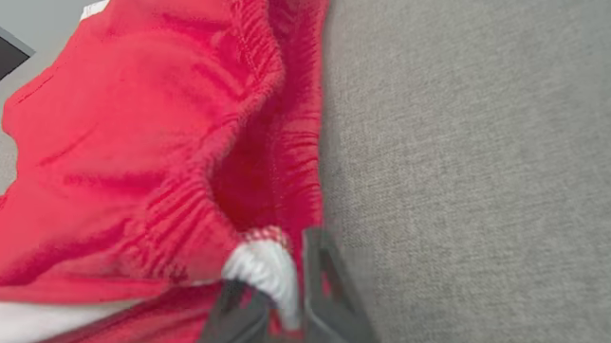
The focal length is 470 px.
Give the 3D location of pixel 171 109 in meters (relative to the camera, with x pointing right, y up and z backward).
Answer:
(-0.065, 0.030, -0.222)

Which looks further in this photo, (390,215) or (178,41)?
(178,41)

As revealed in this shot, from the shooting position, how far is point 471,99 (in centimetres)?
15.1

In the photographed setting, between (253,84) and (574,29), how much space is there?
11.1 centimetres

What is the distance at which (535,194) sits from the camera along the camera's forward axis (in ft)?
0.420

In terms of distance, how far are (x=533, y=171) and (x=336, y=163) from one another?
63mm

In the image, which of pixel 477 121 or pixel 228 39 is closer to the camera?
pixel 477 121

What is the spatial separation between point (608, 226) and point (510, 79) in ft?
0.174

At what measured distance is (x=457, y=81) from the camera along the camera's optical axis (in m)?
0.156

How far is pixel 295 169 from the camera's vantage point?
168mm

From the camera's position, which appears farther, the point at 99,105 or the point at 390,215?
the point at 99,105

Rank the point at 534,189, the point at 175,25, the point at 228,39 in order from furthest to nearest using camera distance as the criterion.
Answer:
the point at 175,25, the point at 228,39, the point at 534,189

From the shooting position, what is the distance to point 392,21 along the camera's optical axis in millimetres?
185

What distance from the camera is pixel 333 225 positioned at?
15.7 cm

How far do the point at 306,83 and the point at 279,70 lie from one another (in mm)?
13

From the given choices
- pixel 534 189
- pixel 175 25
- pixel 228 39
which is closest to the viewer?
pixel 534 189

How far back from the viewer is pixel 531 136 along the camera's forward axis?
0.444 feet

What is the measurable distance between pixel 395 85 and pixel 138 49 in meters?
0.167

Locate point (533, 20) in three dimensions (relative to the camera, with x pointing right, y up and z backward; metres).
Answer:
(0.071, 0.047, -0.152)

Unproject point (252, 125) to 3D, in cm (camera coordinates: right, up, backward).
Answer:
(-2.0, 1.7, -17.7)

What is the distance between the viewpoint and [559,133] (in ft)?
0.432

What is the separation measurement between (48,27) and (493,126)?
0.916 m

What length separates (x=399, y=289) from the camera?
0.137m
